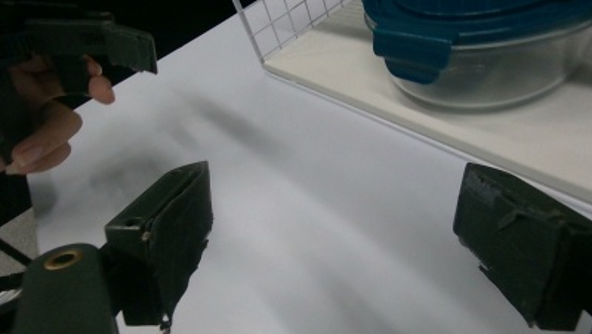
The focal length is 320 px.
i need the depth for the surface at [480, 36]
around 16.0 cm
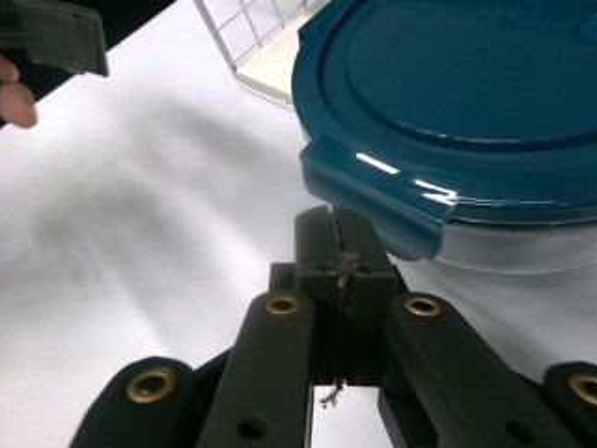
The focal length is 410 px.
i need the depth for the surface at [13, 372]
around 21.8 cm
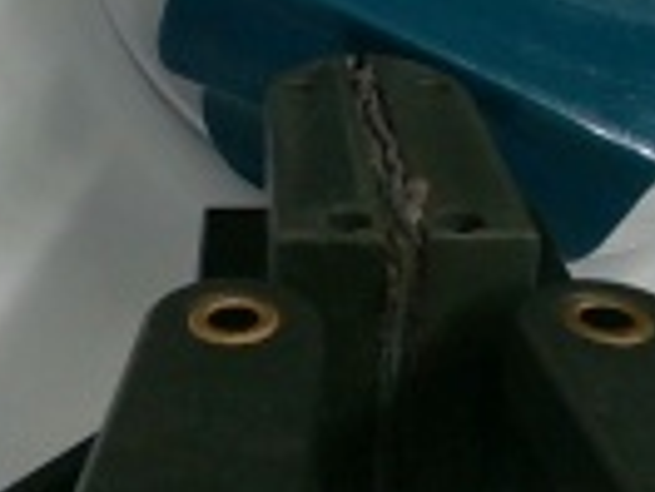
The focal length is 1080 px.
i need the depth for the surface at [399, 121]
around 8.9 cm
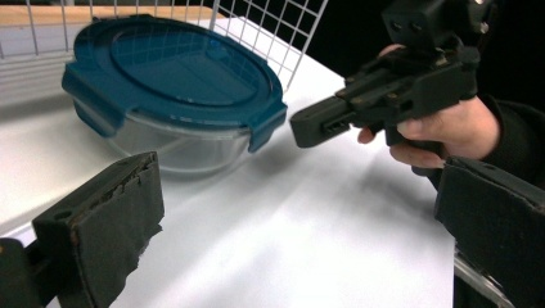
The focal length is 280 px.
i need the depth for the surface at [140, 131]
around 17.1 cm
